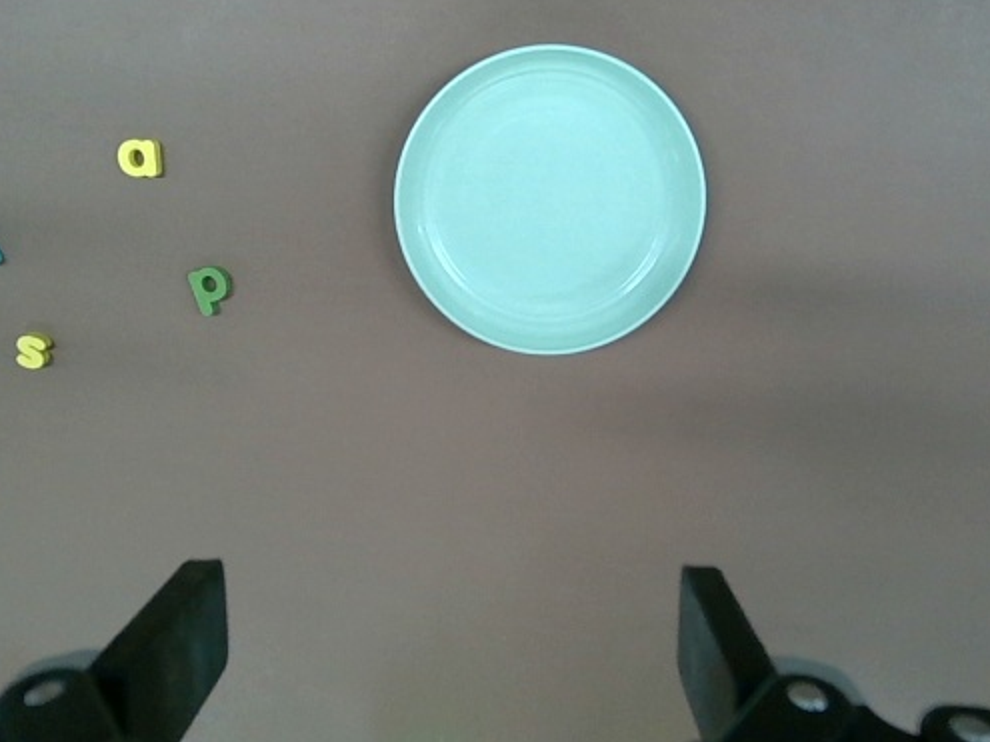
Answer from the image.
Prompt: Based on the wrist camera, what up or down move of the end effector aligns it with the blue plate @ x=553, y=179? Measure in centimetres. Reply in plain English.
Response: 9.9cm up.

Prompt: Compared with the jaws, is the blue plate @ x=553, y=179 on the left or the right? Reply in plain English.
Response: From what I can see, right.

Prompt: gripper pushed 80cm where it points... still short of the blue plate @ x=553, y=179?
Response: no

